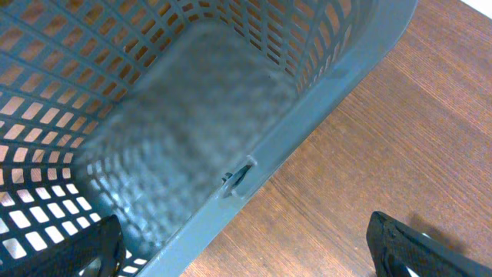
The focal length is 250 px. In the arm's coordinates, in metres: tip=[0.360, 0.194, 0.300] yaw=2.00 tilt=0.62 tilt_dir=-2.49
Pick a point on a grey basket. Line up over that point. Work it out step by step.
Grey basket: at (88, 50)
Spot straight below the gripper: (275, 189)
Offset right in the image ≈ -0.233 m
Offset up in the image ≈ 0.177 m
Image right, in the arm's axes = (cos(yaw), sin(yaw)) = (cos(2.00), sin(2.00)) = (-0.416, 0.909)
Image up, in the arm's axes = (-sin(yaw), cos(yaw)) = (-0.909, -0.416)
Move = offset right · image right + offset up · image up = -0.233 · (-0.416, 0.909) + 0.177 · (-0.909, -0.416) = (-0.064, -0.285) m
Goal = tip + move = (0.360, 0.194) + (-0.064, -0.285) = (0.296, -0.091) m
Distance to move = √((-0.064)² + (-0.285)²) = 0.292 m
Lined up before moving (within 0.02 m)? 0.292 ≥ 0.02, so no
